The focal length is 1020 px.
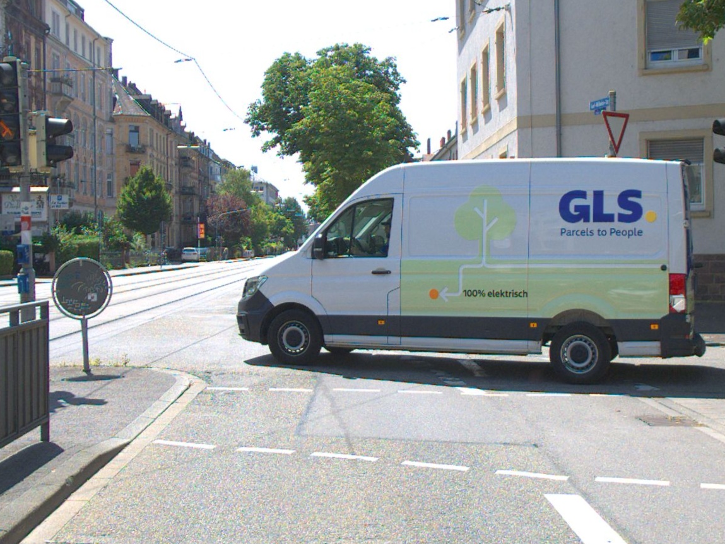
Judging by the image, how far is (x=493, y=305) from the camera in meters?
12.3

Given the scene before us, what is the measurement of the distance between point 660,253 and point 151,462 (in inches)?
267

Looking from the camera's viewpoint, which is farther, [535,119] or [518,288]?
[535,119]

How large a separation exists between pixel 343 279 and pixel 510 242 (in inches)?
85.7

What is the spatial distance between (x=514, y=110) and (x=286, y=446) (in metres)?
16.9

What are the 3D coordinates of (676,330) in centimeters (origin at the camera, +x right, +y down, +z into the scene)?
(356, 63, 1162)

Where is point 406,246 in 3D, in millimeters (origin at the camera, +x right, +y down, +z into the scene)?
(553, -303, 12756)

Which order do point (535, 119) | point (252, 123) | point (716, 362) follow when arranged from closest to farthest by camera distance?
point (716, 362), point (535, 119), point (252, 123)

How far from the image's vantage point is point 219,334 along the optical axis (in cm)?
1791

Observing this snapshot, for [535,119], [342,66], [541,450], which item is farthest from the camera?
[342,66]

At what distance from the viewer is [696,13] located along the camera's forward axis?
16.2m

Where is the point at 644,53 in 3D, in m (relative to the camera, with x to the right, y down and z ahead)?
(6.20, -4.57, 22.38)

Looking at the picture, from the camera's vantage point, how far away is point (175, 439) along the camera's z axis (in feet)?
27.3

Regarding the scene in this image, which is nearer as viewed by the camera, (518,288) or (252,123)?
(518,288)

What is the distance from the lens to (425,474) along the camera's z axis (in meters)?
7.18

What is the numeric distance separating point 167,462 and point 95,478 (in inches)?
27.0

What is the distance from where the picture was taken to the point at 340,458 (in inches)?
300

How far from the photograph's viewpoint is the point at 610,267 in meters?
11.8

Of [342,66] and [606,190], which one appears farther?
[342,66]

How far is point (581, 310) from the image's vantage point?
12.0 metres

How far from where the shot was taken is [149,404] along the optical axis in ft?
32.2

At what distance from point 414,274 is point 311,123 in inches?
1617

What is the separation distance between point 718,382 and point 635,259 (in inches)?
64.2
